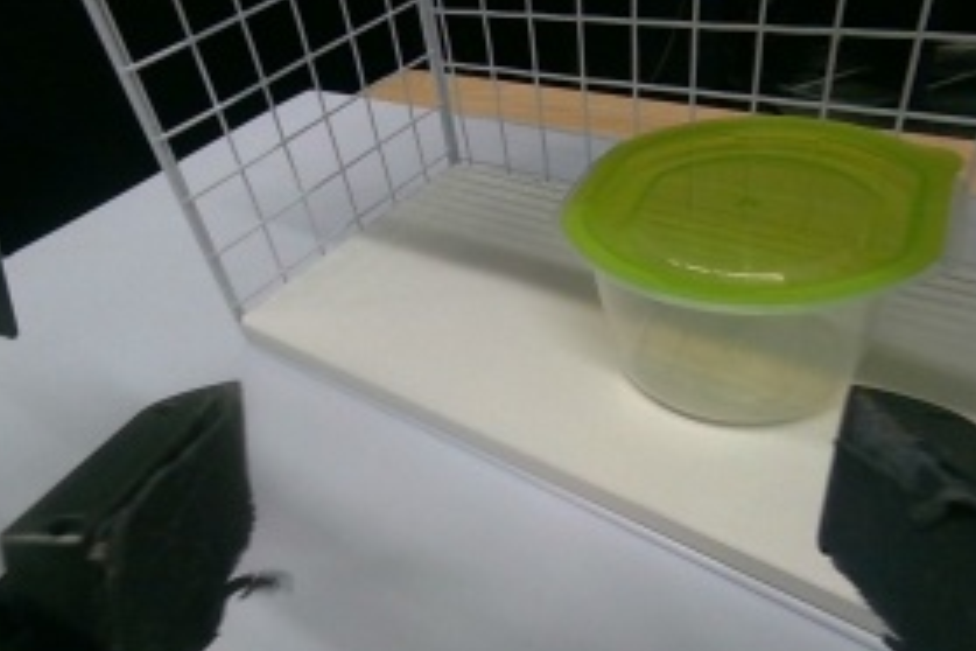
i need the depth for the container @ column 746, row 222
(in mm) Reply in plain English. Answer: The container @ column 746, row 222 sits 220 mm from the camera.
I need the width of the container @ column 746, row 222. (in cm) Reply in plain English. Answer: The container @ column 746, row 222 is approximately 7.9 cm in width.
